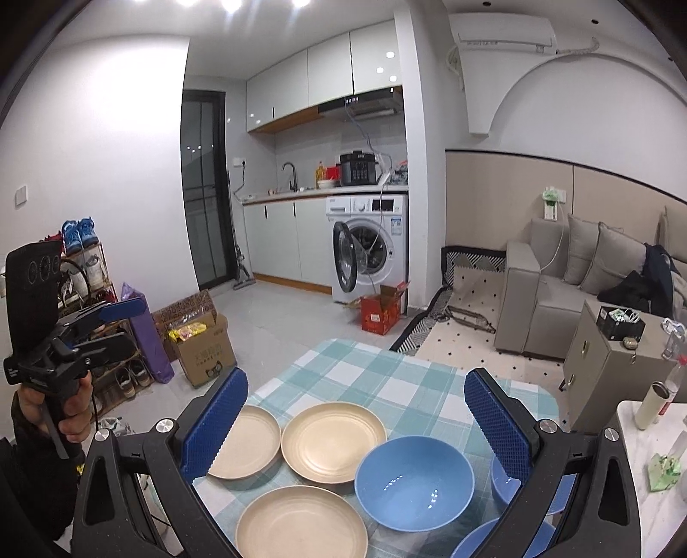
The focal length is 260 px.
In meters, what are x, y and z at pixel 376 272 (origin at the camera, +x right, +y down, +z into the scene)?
(0.145, -0.172, 1.848)

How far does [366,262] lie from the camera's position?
1.733 meters

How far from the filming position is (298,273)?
2.429 m

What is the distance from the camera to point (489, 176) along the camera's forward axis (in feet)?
5.456

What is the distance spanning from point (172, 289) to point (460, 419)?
183.5 centimetres

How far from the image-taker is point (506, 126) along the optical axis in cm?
144.5

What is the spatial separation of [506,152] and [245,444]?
2.212 m

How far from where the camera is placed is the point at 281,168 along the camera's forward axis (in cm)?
270.5

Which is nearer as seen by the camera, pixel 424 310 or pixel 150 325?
pixel 150 325

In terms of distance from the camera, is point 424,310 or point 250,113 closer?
point 424,310

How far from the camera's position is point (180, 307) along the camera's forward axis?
1.507m

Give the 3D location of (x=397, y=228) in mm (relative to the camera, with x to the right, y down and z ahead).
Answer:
(267, -442, 1655)

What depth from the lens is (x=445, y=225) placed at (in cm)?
200.9

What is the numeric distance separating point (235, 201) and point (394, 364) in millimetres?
2506

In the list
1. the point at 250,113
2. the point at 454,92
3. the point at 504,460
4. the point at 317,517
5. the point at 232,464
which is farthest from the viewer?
the point at 250,113

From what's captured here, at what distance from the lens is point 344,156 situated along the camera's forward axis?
174.8cm

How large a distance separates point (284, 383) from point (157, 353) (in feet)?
3.642

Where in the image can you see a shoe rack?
[86,301]
